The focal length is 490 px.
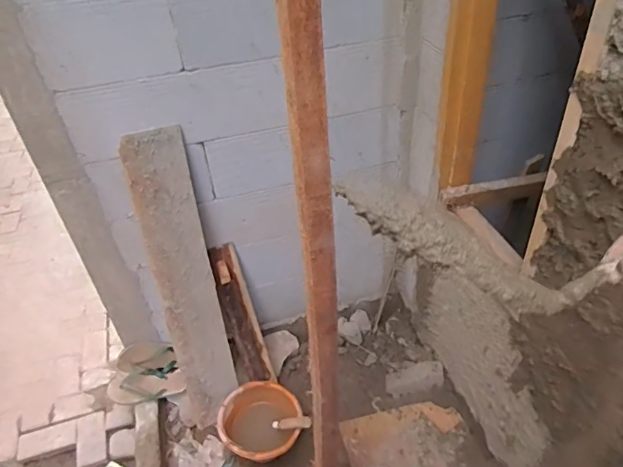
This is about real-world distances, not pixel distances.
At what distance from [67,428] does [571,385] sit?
5.773ft

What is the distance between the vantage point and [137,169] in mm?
1312

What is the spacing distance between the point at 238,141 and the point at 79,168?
17.43 inches

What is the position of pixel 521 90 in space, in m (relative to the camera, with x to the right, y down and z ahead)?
(0.697, -0.476, 1.629)

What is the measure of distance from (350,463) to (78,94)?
1.274m

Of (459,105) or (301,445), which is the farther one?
(301,445)

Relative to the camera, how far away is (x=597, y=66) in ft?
2.550

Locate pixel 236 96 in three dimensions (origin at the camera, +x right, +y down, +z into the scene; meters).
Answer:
(-0.209, -0.381, 1.365)

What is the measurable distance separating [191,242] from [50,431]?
3.478ft

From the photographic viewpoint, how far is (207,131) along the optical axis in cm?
137.7

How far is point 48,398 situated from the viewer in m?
1.944

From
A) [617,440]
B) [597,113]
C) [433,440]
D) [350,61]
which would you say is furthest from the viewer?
[433,440]

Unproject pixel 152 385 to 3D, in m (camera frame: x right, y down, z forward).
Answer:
(-0.565, 0.539, 1.744)

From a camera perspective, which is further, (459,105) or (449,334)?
(449,334)

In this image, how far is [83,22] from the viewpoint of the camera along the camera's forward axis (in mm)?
1126

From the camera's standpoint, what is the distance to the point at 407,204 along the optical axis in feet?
0.957

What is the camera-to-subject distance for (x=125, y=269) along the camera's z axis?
1.562 meters

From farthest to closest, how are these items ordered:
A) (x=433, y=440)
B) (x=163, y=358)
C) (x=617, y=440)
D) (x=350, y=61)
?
(x=163, y=358) → (x=433, y=440) → (x=350, y=61) → (x=617, y=440)

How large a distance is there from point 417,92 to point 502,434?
3.359ft

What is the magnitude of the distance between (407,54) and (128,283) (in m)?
1.114

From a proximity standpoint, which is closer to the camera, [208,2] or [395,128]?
[208,2]

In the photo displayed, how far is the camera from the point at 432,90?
4.873 feet

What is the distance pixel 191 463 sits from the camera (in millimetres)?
1606
